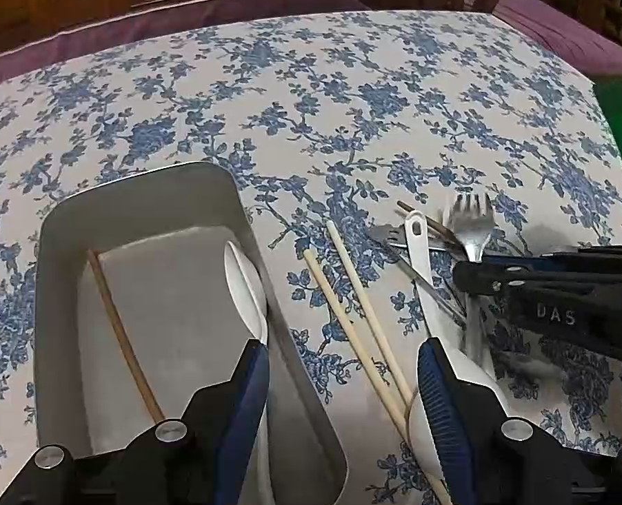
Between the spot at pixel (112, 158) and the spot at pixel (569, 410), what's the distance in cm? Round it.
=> 40
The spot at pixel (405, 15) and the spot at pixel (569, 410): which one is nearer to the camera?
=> spot at pixel (569, 410)
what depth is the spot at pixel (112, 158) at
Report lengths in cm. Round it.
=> 34
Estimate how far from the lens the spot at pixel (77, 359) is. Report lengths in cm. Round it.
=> 21
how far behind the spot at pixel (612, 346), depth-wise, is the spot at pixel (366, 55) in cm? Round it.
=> 35
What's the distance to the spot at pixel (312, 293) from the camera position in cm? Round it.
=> 26
